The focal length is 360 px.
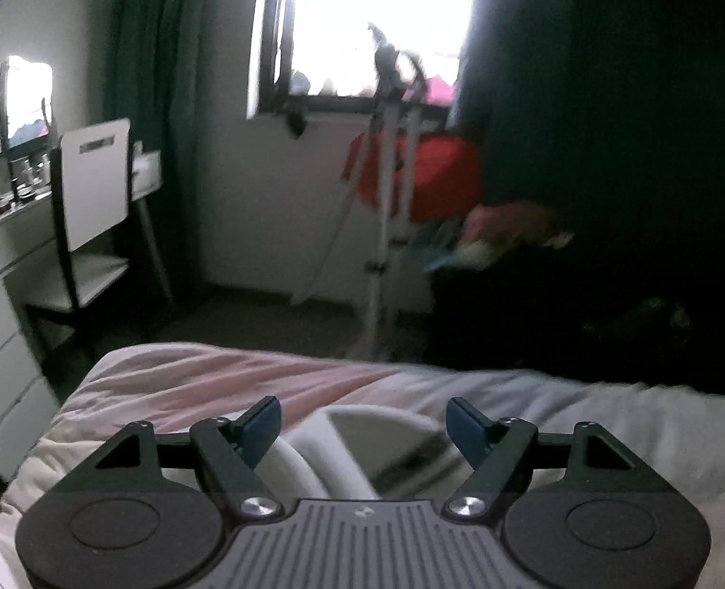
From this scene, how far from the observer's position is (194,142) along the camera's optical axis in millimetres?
1316

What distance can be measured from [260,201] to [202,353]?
3.812 feet

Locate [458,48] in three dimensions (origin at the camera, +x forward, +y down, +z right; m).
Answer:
(1.126, -0.976, 0.374)

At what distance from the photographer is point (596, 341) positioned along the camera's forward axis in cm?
80.7

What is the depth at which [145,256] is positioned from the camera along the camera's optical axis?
1339 mm

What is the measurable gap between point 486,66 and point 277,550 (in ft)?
4.23

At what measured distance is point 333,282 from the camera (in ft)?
5.02

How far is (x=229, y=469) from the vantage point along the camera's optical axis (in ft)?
0.23

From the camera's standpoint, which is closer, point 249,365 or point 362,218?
point 249,365

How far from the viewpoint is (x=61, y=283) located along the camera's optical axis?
940mm

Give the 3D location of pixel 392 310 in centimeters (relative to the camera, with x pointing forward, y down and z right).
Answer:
(121.1, 5.2, 10.2)

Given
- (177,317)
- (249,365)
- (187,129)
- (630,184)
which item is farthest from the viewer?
(177,317)

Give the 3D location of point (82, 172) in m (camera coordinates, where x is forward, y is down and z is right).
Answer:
(0.740, -0.364, -0.796)

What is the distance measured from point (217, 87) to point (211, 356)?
1341 mm

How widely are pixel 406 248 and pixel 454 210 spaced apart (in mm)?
209

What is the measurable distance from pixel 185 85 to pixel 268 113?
15.91 inches

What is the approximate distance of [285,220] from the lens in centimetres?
143.4

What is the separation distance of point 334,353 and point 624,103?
1475 millimetres

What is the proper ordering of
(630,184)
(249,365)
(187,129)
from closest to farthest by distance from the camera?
(249,365) < (630,184) < (187,129)

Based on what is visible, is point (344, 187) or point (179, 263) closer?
point (344, 187)

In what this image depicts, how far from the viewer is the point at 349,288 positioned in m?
1.53

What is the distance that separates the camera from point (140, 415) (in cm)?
29.4

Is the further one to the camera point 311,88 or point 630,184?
point 311,88
